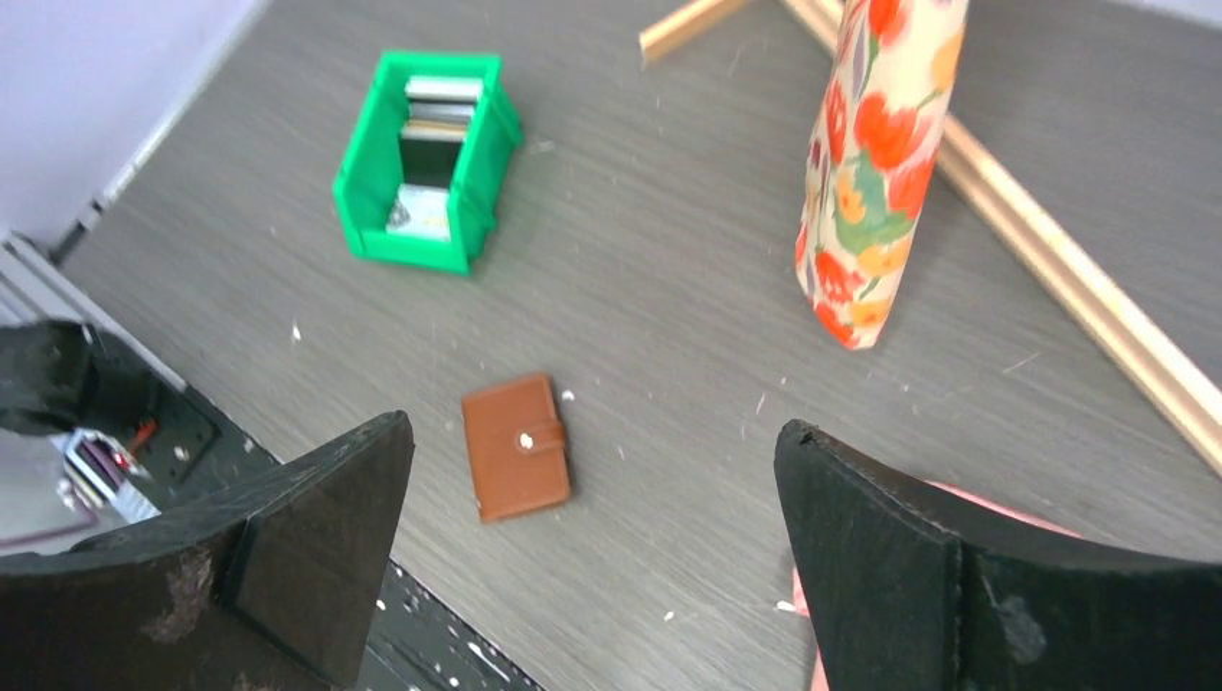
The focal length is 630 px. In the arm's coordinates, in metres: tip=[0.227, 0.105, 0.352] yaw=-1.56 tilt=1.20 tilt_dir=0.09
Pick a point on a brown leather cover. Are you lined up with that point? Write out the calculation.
Brown leather cover: pixel (510, 421)
Spot straight below the gripper: (691, 517)
Gap right in the image ≈ -0.139 m
Gap up in the image ≈ 0.077 m
Image right, in the arm's axes = (cos(yaw), sin(yaw)) = (cos(-1.56), sin(-1.56)) = (0.011, -1.000)
Image up, in the arm's axes = (-sin(yaw), cos(yaw)) = (1.000, 0.011)
Move = gap right × image right + gap up × image up = -0.139 × (0.011, -1.000) + 0.077 × (1.000, 0.011) = (0.075, 0.140) m
New position = tip + move = (0.227, 0.105) + (0.075, 0.140) = (0.302, 0.245) m
Distance to move = √(0.075² + 0.140²) = 0.159 m
Lined up (within 0.02 m)? 0.159 ≥ 0.02, so no
